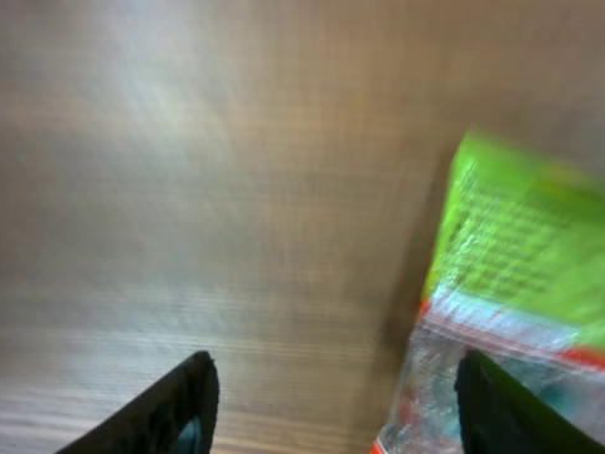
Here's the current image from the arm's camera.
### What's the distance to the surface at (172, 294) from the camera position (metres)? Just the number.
0.190

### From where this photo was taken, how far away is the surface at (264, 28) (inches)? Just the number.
6.2

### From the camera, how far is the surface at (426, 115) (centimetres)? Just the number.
15.7

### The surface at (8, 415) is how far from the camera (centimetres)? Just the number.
21.9

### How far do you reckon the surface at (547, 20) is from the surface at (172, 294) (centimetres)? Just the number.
18.9

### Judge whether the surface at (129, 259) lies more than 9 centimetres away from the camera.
yes

